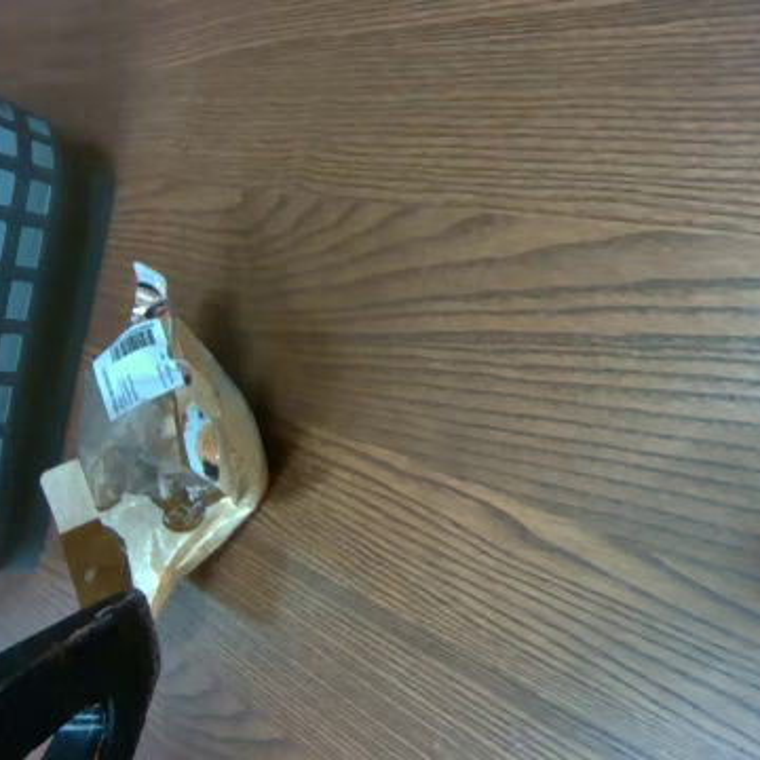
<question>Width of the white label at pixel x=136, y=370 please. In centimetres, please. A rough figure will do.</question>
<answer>4 centimeters</answer>
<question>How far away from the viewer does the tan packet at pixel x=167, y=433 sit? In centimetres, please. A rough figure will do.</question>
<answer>35 centimeters</answer>
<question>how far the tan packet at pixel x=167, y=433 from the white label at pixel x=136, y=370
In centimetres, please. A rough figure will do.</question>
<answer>4 centimeters</answer>
